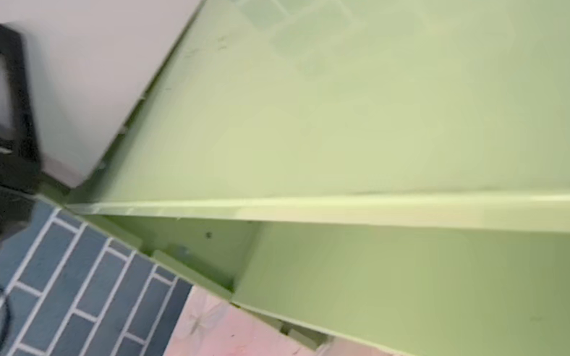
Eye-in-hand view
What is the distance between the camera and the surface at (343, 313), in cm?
Its depth is about 31.3cm.
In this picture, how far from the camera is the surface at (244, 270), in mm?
Close to 436mm.
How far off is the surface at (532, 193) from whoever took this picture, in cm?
Depth: 8.0cm.
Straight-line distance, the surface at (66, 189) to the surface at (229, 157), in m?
About 0.180m apart.
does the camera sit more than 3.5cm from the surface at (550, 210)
yep
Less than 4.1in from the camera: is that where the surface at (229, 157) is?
nope
